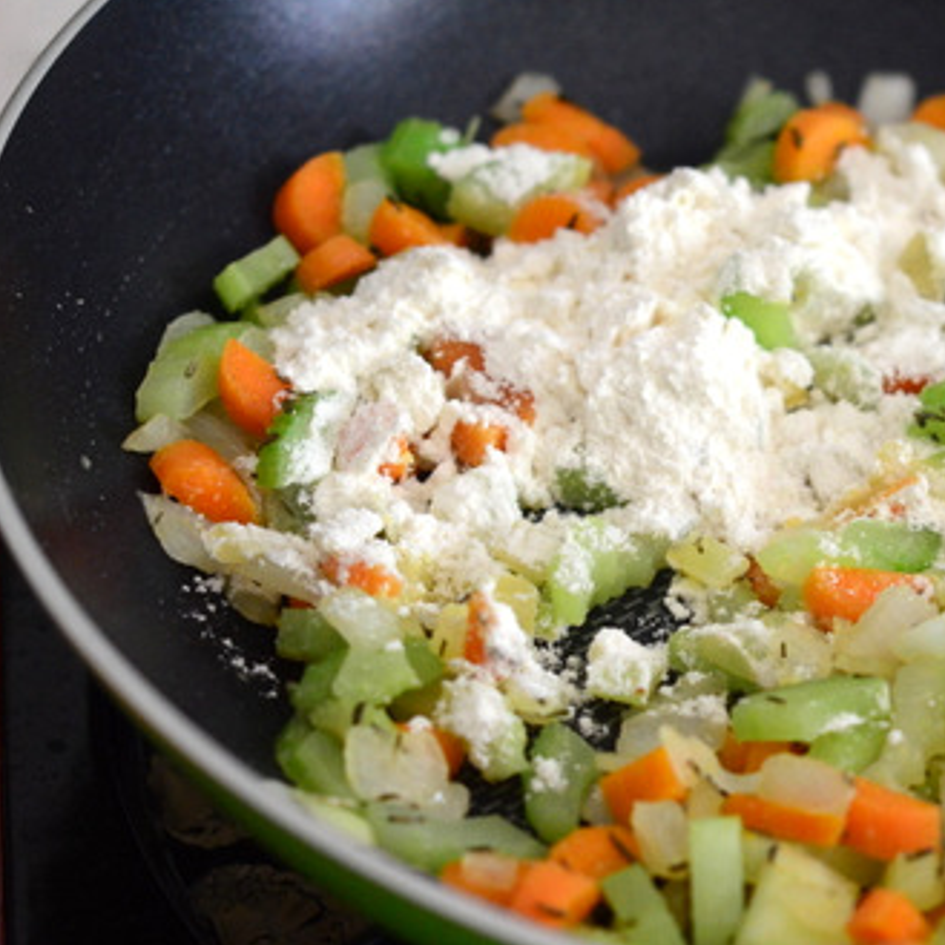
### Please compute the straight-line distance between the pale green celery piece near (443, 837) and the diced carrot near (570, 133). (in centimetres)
13.3 cm

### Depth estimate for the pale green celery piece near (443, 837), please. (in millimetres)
299 mm

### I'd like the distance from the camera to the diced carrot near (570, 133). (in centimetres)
39.7 cm

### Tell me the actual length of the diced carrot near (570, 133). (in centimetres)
1.8 cm

